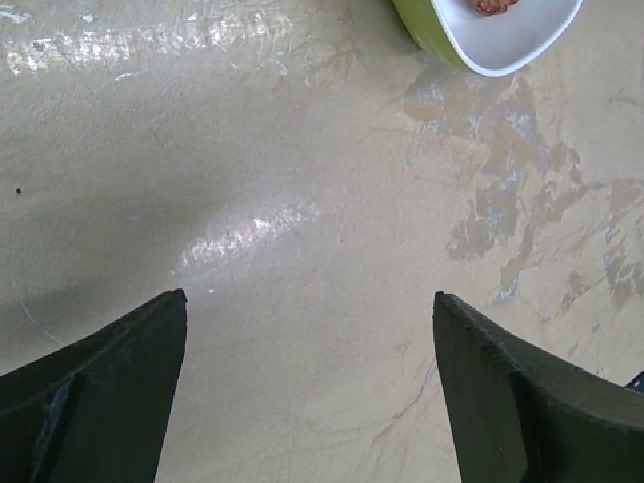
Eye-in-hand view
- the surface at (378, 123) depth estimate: 24.0 centimeters
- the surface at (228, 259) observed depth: 21.3 centimeters
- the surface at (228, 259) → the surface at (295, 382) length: 6.9 centimeters
